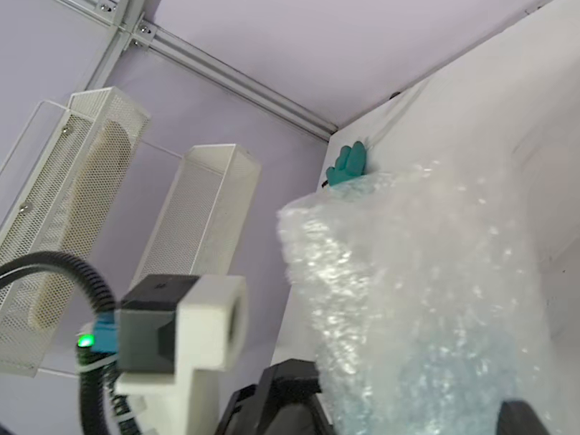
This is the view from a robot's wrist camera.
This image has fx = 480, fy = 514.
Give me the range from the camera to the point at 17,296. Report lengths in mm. ~615 mm.
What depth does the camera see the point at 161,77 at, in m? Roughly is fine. ~0.86 m.
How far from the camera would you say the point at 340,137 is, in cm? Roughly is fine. ~90 cm.
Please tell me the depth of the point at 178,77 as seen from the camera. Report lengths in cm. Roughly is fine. ~87 cm.
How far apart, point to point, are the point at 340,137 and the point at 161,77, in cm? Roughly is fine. ~32 cm.
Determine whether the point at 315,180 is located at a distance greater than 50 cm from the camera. Yes.
